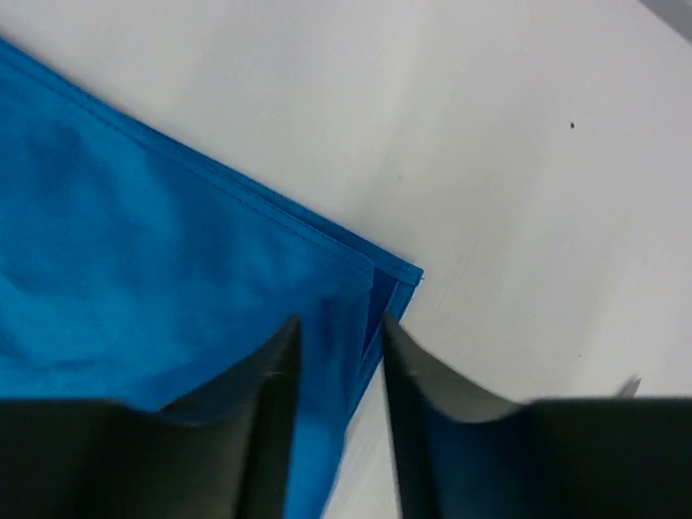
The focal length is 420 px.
Quick one: depth of pixel (x=436, y=213) in centimetres? Roughly is fine. 20
Estimate how far from the lens pixel (x=452, y=378) is. [centimetres] Roughly is fine. 9
I want to know how far pixel (x=540, y=92) is from the camera. [centimetres] Roughly is fine. 21
